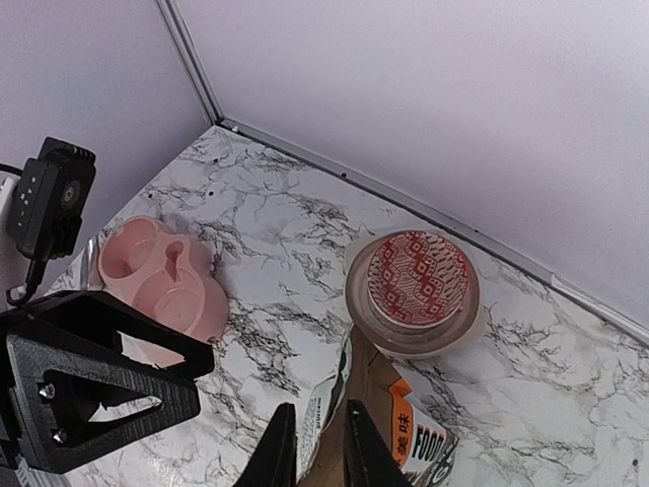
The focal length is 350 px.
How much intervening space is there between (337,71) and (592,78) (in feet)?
1.119

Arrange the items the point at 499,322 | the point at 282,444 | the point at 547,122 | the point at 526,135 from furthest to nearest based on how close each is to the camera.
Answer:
1. the point at 499,322
2. the point at 526,135
3. the point at 547,122
4. the point at 282,444

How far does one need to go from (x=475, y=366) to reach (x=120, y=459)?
51.8cm

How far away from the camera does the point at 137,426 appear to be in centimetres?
11.7

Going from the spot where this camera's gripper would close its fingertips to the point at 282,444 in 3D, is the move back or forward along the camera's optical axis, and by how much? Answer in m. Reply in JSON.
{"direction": "back", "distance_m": 0.023}

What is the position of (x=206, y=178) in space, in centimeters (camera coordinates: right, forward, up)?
(-22.0, 67.5, 12.6)

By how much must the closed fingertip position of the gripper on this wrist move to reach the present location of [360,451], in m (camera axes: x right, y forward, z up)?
(0.009, -0.026, 0.005)

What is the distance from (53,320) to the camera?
12.9 centimetres

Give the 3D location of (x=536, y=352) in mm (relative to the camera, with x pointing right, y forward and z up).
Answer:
(294, 385, -149)

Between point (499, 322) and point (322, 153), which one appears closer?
point (499, 322)

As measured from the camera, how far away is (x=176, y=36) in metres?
0.624

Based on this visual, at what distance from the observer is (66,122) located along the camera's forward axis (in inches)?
21.18

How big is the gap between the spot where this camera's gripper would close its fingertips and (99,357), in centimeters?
8.7

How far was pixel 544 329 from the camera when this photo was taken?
1.308 feet

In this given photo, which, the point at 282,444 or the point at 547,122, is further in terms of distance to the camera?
the point at 547,122

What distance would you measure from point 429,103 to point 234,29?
14.66 inches

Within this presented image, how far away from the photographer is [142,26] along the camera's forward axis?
0.564 metres

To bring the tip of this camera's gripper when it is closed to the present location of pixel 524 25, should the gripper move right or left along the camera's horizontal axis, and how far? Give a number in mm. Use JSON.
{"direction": "right", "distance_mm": 198}

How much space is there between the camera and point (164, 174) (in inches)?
28.06

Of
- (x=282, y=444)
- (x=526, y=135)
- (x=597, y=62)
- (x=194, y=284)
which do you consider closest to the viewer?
(x=282, y=444)

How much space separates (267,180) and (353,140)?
0.587 ft

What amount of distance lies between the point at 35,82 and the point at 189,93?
0.364 meters

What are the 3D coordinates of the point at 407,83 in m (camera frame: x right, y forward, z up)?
(0.116, 0.405, 0.200)

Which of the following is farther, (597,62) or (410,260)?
(410,260)

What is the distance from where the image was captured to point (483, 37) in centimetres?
28.9

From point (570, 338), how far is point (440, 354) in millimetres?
194

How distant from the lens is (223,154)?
0.707 meters
